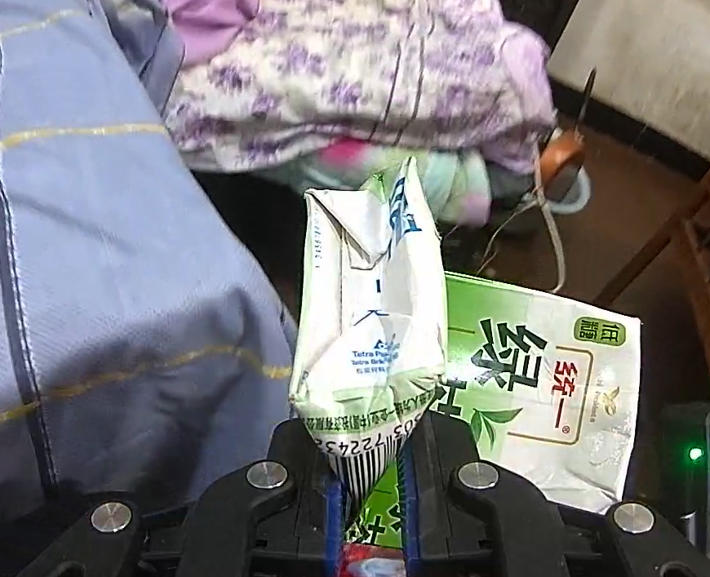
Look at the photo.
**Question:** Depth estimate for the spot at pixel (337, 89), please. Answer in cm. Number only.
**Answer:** 58.8

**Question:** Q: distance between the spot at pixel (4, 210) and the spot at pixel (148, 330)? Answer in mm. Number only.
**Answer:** 98

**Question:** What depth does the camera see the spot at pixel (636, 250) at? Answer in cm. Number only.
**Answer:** 122.9

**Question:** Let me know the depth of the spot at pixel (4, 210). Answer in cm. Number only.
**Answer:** 19.8

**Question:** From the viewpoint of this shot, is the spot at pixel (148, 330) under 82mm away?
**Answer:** nope

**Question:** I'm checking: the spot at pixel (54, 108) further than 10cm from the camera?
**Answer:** yep

